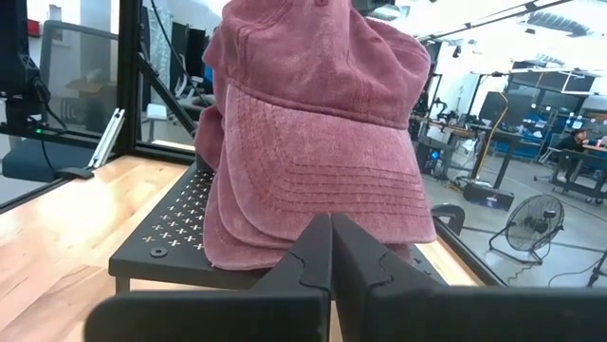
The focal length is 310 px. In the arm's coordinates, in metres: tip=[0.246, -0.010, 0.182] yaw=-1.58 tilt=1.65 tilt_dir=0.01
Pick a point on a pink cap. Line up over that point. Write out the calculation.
Pink cap: pixel (322, 142)
Going straight down, the gripper lands: below the picture
Error right in the picture ≈ 0.000 m
Error up in the picture ≈ 0.084 m
Picture right, in the arm's axes = (cos(yaw), sin(yaw)) = (cos(-1.58), sin(-1.58)) = (-0.009, -1.000)
Picture up, in the arm's axes = (-sin(yaw), cos(yaw)) = (1.000, -0.009)
Move = error right × picture right + error up × picture up = 0.000 × (-0.009, -1.000) + 0.084 × (1.000, -0.009) = (0.084, -0.001) m
New position = tip + move = (0.246, -0.010) + (0.084, -0.001) = (0.330, -0.011) m
Length of the move = √(0.084² + (-0.001)²) = 0.084 m
Lined up to begin with (within 0.02 m)? 0.084 ≥ 0.02, so no
